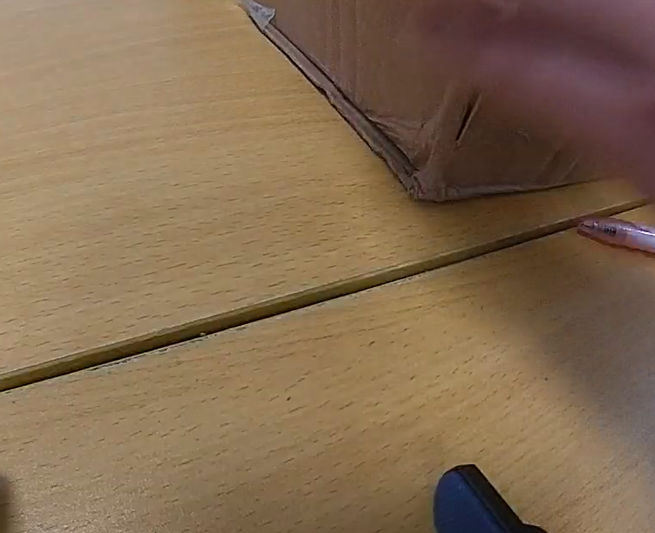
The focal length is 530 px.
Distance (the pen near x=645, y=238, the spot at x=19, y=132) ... 24.9 cm
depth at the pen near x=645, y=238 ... 18.7 cm
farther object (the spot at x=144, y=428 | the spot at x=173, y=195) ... The spot at x=173, y=195
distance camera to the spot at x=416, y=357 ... 13.7 cm
